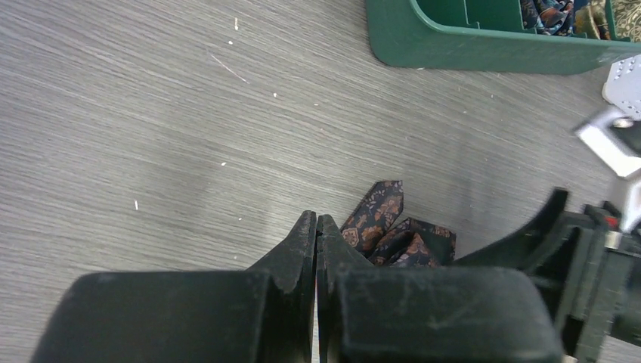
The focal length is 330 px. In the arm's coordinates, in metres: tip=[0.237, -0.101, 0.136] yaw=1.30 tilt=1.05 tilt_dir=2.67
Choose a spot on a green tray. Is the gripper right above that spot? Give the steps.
Green tray: at (453, 34)
Where the gripper would land: (267, 226)
Error right in the image ≈ 0.116 m
Error up in the image ≈ 0.138 m
Image right, in the arm's axes = (cos(yaw), sin(yaw)) = (cos(1.30), sin(1.30)) = (0.267, 0.964)
Image up, in the arm's axes = (-sin(yaw), cos(yaw)) = (-0.964, 0.267)
Move = error right · image right + error up · image up = 0.116 · (0.267, 0.964) + 0.138 · (-0.964, 0.267) = (-0.102, 0.149) m
New position = tip + move = (0.237, -0.101) + (-0.102, 0.149) = (0.135, 0.048) m
Distance to move = √((-0.102)² + 0.149²) = 0.181 m
Lined up (within 0.02 m)? 0.181 ≥ 0.02, so no
